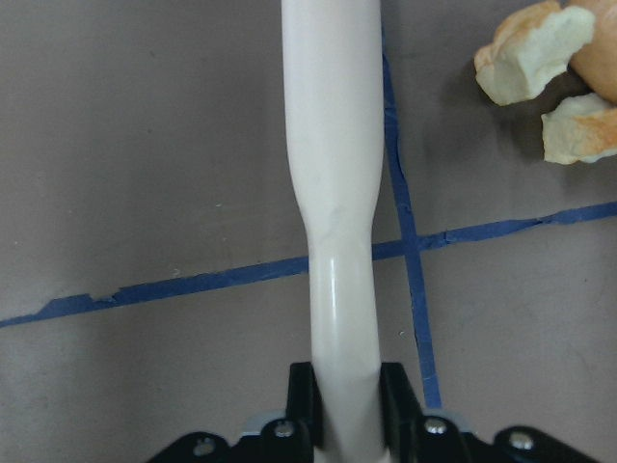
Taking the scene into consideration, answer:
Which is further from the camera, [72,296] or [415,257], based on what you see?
[415,257]

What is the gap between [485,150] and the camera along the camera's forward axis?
0.960 ft

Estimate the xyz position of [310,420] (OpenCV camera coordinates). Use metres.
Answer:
(0.000, 0.051, 0.121)

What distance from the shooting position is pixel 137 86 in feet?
0.84

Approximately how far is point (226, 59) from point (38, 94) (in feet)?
0.34

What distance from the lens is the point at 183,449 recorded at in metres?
0.10

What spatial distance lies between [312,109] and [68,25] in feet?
0.56

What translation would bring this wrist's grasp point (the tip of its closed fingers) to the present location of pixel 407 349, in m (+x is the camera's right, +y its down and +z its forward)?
(0.048, 0.016, 0.121)

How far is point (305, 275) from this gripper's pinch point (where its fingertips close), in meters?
0.12

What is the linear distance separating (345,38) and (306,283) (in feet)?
0.48

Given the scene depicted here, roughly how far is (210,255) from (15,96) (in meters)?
0.14

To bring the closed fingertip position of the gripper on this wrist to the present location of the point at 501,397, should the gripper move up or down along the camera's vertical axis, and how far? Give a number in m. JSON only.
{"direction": "down", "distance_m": 0.050}

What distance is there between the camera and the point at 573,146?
10.78 inches

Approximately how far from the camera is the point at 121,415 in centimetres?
25.1

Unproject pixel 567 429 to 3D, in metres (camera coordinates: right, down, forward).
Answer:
(0.172, 0.132, 0.299)

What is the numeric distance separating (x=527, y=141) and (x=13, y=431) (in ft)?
1.16

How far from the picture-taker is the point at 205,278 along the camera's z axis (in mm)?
261

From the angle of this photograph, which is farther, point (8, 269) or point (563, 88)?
point (563, 88)

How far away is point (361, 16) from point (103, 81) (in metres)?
0.16

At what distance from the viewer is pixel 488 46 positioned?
276mm

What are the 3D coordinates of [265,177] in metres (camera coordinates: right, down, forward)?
(-0.027, -0.034, 0.268)

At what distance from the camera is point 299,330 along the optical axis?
270 millimetres

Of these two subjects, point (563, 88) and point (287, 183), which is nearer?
point (287, 183)

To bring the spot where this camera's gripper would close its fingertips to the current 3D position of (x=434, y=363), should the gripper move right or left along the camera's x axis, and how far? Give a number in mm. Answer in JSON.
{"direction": "right", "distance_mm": 66}

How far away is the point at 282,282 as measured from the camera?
0.27 metres
